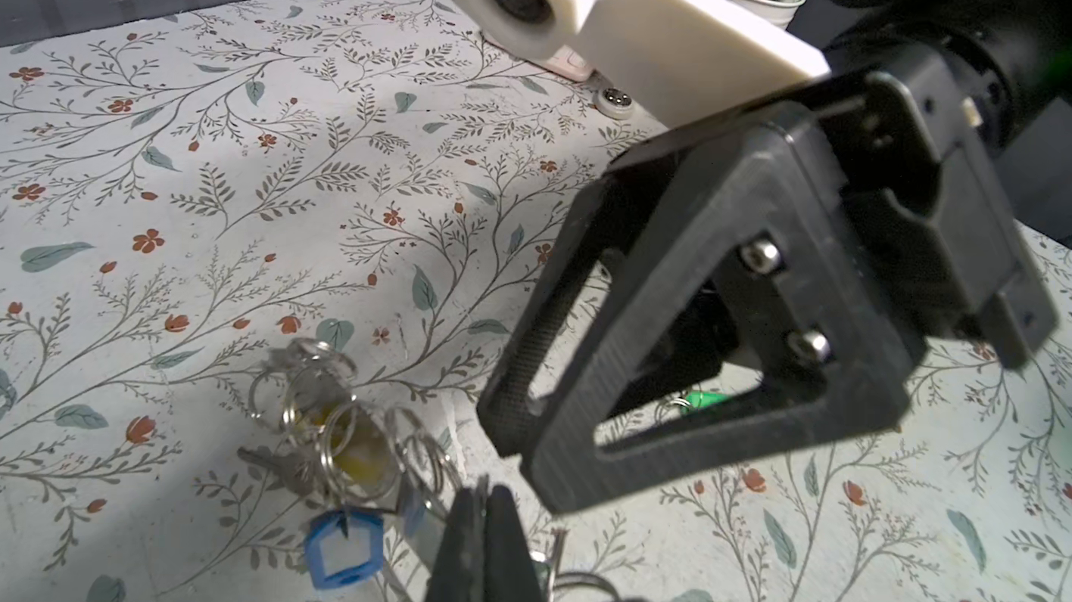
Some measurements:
width (the blue tag at column 341, row 549): 3.1 cm
